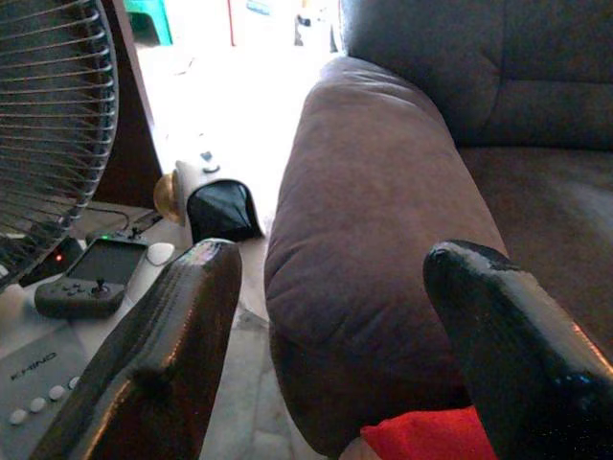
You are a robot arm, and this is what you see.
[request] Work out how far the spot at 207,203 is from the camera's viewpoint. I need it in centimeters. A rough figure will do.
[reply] 105
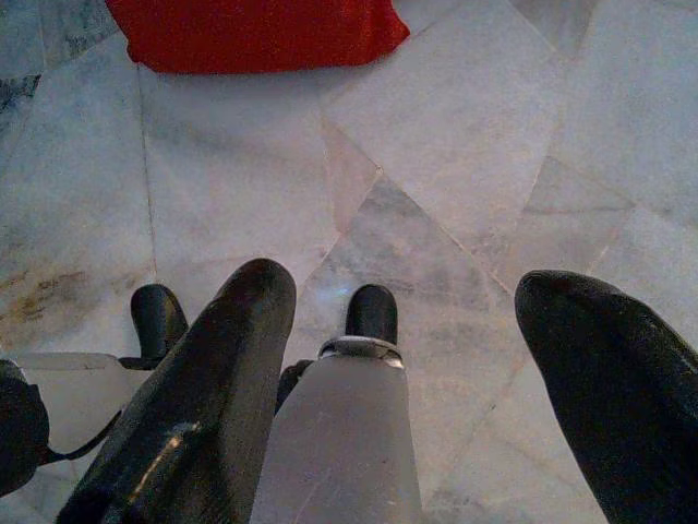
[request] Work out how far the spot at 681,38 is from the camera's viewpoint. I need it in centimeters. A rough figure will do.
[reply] 61
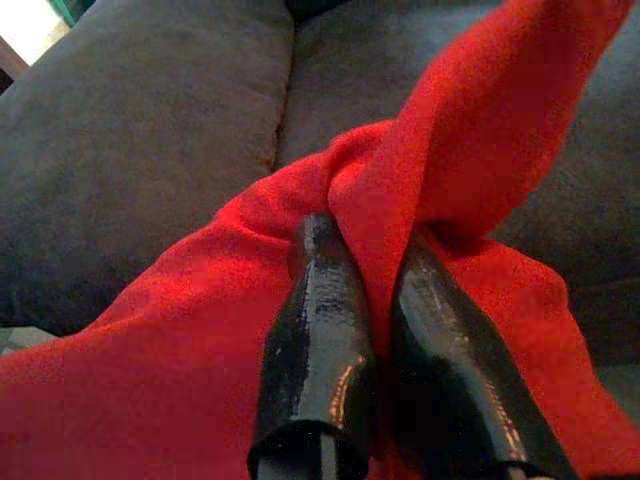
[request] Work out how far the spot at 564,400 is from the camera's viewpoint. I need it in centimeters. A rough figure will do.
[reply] 8
